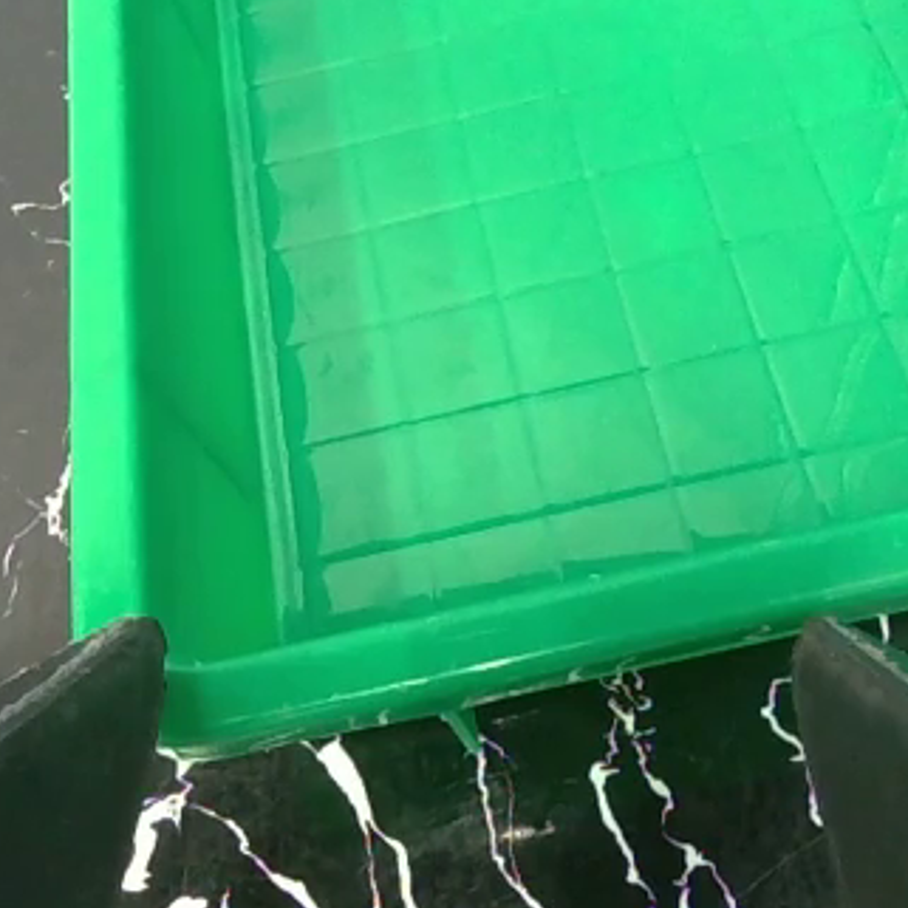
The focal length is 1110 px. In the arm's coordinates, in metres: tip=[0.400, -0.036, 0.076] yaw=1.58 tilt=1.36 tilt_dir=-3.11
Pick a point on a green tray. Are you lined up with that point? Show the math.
Green tray: at (640, 236)
Going straight down, the gripper lands at: (475, 653)
Gap right in the image ≈ 0.030 m
Gap up in the image ≈ 0.119 m
Image right, in the arm's axes = (cos(yaw), sin(yaw)) = (cos(1.58), sin(1.58)) = (-0.009, 1.000)
Image up, in the arm's axes = (-sin(yaw), cos(yaw)) = (-1.000, -0.009)
Move = gap right · image right + gap up · image up = 0.030 · (-0.009, 1.000) + 0.119 · (-1.000, -0.009) = (-0.119, 0.029) m
Target = tip + move = (0.400, -0.036) + (-0.119, 0.029) = (0.281, -0.007) m
Distance to move = √((-0.119)² + 0.029²) = 0.122 m
Lined up (within 0.02 m)? 0.122 ≥ 0.02, so no
